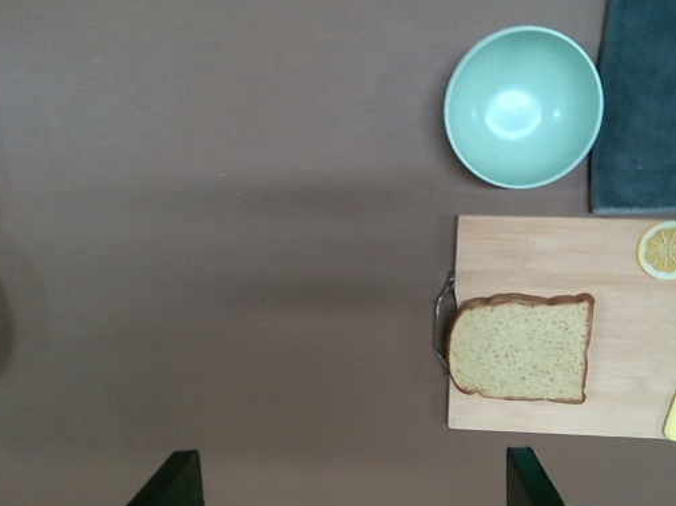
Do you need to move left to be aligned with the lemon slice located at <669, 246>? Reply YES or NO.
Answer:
NO.
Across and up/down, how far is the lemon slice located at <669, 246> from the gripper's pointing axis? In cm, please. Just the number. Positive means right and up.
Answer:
(28.6, 4.1)
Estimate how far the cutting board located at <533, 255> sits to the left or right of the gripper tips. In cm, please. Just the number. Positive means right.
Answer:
15.8
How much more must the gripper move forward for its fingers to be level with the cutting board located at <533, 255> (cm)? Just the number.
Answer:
35.5
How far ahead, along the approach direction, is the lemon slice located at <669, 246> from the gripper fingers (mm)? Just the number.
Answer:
339
